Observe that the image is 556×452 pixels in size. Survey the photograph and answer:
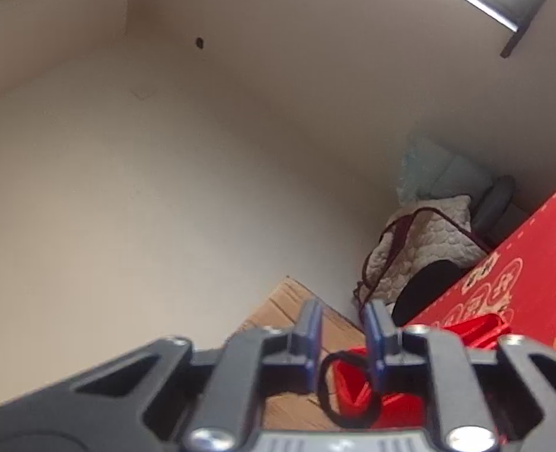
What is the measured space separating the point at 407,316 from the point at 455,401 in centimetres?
107.9

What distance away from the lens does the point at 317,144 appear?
1822 millimetres

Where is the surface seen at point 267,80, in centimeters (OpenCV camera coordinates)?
(-5.3, -61.7, 181.3)

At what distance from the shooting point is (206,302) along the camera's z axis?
132.7 centimetres

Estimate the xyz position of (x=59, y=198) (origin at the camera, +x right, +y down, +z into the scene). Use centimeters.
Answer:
(-75.9, -8.6, 138.8)

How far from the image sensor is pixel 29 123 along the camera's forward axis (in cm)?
152.7

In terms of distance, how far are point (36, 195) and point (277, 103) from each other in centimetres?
105.8

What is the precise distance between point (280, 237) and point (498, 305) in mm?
1083

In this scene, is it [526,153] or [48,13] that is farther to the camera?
[48,13]

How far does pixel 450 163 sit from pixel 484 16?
0.491m

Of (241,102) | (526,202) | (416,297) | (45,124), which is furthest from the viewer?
(241,102)

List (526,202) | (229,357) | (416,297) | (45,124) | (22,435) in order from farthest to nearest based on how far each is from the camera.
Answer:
(45,124), (526,202), (416,297), (229,357), (22,435)

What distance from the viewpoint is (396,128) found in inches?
60.67

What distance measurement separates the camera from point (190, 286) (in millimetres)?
1342

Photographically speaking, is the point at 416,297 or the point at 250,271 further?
the point at 250,271

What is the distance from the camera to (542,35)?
3.351 ft

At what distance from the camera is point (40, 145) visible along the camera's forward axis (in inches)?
58.48

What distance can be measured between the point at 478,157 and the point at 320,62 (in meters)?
0.693

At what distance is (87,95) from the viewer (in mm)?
1685

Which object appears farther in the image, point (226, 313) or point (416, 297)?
point (226, 313)

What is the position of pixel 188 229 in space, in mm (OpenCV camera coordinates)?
(-301, 13, 1458)

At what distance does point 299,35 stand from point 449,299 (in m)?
1.243

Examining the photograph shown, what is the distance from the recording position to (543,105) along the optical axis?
3.706 ft
